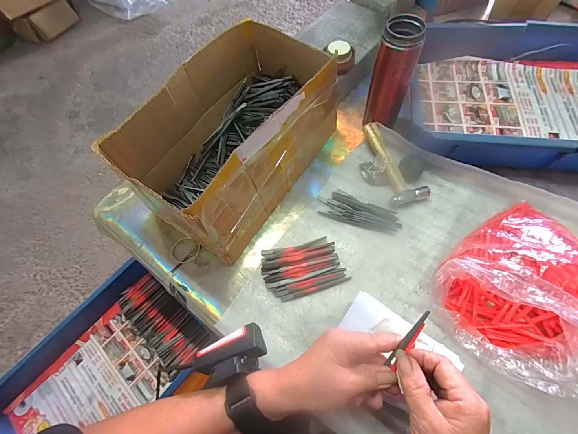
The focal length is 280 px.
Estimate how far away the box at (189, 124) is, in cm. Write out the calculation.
Edge pixels: (291, 36), (155, 215)
Actual size across the line of sight ~ 34.6 cm
Size in pixels = sqrt((291 - 155)**2 + (215 - 36)**2) = 225 px
Distance from the camera = focal length * actual size / size in pixels = 280 * 34.6 / 225 = 43.1 cm
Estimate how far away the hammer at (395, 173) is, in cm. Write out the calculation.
Edge pixels: (374, 122), (406, 205)
Actual size across the line of sight ~ 14.8 cm
Size in pixels = sqrt((406 - 374)**2 + (205 - 122)**2) = 89 px
Distance from the camera = focal length * actual size / size in pixels = 280 * 14.8 / 89 = 46.6 cm
